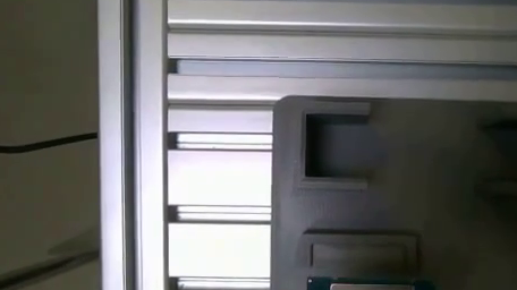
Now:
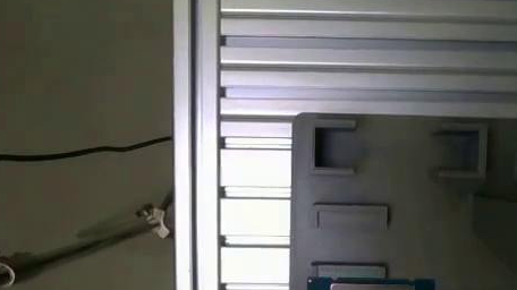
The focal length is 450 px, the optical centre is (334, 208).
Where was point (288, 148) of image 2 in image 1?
[267, 149]
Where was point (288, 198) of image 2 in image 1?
[267, 223]
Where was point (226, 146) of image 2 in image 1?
[177, 146]
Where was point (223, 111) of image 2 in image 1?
[173, 95]
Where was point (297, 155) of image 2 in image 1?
[280, 159]
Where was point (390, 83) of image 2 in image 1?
[418, 53]
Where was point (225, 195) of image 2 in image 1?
[175, 218]
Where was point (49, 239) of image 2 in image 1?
[22, 256]
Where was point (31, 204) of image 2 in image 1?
[2, 217]
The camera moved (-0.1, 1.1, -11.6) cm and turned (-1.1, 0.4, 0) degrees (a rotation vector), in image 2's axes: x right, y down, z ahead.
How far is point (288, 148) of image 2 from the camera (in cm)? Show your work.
Match in image 1: (267, 149)
Lens distortion: small
Corrected for the turn = (267, 149) rotated by (1.1, -0.4, 0) degrees = (264, 140)
Parallax in x = 264 - 288 = -24 px
Pixels from centre = 264 - 334 = -70 px
Depth = (focal length · move right - pixels from centre · move ahead) / parallax = (450 · (-0.1) - (-70) · (-11.6)) / (-24) = (-45 - 812) / (-24) = -857 / (-24) = 35.7 cm
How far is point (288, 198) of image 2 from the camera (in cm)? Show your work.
Match in image 1: (267, 223)
Lens distortion: small
Corrected for the turn = (267, 223) rotated by (1.1, -0.4, 0) degrees = (264, 214)
Parallax in x = 264 - 288 = -24 px
Pixels from centre = 264 - 334 = -70 px
Depth = (focal length · move right - pixels from centre · move ahead) / parallax = (450 · (-0.1) - (-70) · (-11.6)) / (-24) = (-45 - 812) / (-24) = -857 / (-24) = 35.7 cm
